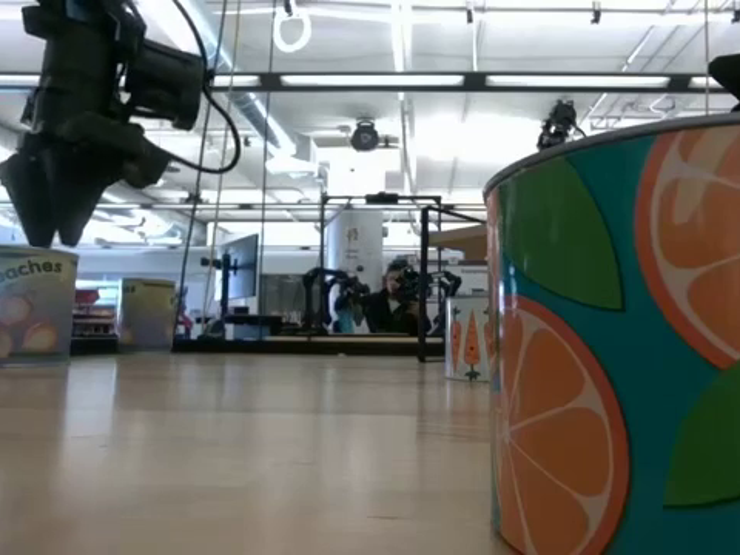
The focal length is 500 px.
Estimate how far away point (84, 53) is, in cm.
45.5
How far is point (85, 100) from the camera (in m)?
0.450
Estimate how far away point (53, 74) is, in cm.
44.5
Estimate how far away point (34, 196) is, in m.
0.468
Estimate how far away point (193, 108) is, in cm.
51.4
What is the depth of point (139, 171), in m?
0.503
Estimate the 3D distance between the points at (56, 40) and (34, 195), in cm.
14.1
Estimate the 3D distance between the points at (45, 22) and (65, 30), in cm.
1.8
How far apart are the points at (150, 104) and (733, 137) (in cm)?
56.3
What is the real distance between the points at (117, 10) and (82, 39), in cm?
4.2
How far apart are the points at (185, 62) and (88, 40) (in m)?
0.084
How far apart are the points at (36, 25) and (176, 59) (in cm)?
11.5
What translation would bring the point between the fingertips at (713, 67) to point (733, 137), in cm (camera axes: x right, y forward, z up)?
6.9, 8.5, -3.1
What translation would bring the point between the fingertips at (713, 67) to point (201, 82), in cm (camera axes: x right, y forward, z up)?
-44.5, 12.4, 3.6
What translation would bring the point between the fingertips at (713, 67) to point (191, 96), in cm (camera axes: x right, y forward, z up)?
-45.4, 12.1, 2.1
